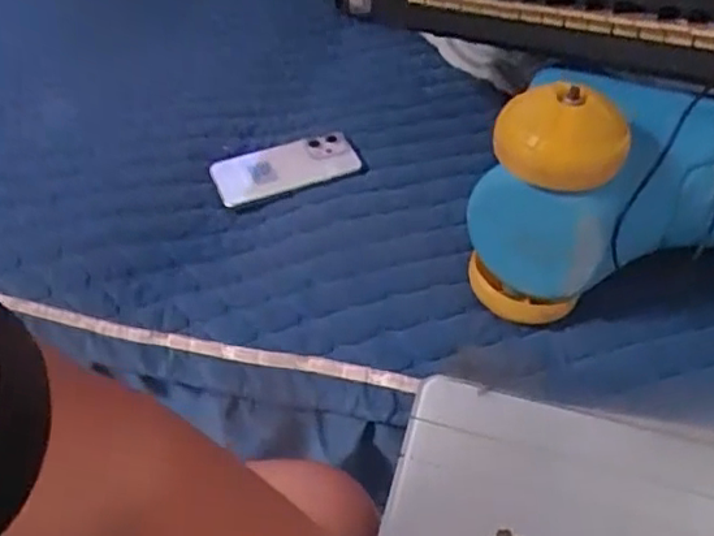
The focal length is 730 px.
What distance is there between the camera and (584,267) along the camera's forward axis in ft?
1.98

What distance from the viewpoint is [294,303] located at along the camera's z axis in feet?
2.31

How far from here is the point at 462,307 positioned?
0.70 meters

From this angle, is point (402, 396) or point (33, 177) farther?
point (33, 177)

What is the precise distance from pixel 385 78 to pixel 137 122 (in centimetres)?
34.0

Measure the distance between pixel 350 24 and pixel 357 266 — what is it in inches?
17.73

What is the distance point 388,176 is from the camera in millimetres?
834

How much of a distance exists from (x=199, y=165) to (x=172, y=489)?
1.804 feet

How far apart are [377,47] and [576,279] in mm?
492

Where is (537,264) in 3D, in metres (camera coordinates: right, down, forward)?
(0.152, -0.003, 0.629)

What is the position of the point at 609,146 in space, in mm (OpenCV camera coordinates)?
(183, -88, 546)

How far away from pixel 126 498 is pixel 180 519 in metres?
0.03

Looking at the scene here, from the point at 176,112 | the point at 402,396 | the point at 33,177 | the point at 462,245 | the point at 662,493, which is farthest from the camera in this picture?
the point at 176,112

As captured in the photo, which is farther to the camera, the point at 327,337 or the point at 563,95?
the point at 327,337

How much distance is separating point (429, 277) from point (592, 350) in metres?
0.16

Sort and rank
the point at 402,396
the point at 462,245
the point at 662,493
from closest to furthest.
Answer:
the point at 662,493
the point at 402,396
the point at 462,245

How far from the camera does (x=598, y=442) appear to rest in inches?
22.35

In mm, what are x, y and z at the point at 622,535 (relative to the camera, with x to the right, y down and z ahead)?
(182, 184, 517)

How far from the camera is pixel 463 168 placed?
843 mm

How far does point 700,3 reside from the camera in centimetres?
68.9

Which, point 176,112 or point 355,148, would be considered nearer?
point 355,148

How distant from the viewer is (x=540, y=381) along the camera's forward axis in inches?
25.48

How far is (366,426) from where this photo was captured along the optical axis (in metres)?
0.67
